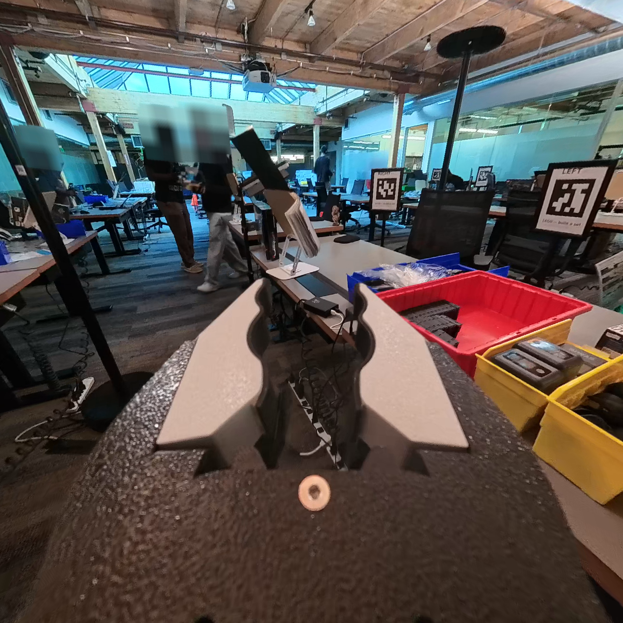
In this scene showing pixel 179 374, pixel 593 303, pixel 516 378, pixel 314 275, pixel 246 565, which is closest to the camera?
pixel 246 565

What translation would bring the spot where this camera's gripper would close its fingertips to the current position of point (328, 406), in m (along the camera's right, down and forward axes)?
(0.092, 0.542, 1.294)

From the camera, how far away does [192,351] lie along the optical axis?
0.088 meters

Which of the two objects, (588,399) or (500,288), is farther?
(500,288)

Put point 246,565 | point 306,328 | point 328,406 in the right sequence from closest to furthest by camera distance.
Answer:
point 246,565, point 328,406, point 306,328

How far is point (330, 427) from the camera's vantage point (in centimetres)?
130.5

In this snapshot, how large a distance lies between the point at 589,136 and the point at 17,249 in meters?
7.585

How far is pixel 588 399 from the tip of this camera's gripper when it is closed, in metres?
0.515

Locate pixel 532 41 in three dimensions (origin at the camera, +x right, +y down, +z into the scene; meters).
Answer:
(3.773, -4.616, 4.466)

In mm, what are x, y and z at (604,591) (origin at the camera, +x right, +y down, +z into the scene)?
(334, 318, 297)

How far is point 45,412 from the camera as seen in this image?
1.450m

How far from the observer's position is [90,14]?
3.699 metres

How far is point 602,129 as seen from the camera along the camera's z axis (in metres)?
4.273

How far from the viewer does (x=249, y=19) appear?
172.70 inches

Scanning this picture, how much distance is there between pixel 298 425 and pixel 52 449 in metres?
1.173

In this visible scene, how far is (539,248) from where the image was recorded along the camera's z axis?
217.2 centimetres

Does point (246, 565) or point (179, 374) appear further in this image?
point (179, 374)

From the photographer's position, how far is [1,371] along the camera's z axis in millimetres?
1550

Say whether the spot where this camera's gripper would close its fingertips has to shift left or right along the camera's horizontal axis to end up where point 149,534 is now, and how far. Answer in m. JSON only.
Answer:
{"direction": "left", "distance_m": 0.028}

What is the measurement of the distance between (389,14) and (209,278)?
529.5cm

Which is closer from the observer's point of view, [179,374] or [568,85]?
[179,374]

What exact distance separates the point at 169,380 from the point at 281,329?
1914mm

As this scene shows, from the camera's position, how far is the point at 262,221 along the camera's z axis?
1.341 meters

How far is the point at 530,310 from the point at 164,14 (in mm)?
6664

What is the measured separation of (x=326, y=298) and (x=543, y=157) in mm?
6463

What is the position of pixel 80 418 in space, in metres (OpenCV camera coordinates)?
(-1.246, 0.575, 1.409)

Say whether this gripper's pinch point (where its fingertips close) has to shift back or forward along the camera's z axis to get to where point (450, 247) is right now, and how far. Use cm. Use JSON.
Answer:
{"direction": "forward", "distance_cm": 162.7}
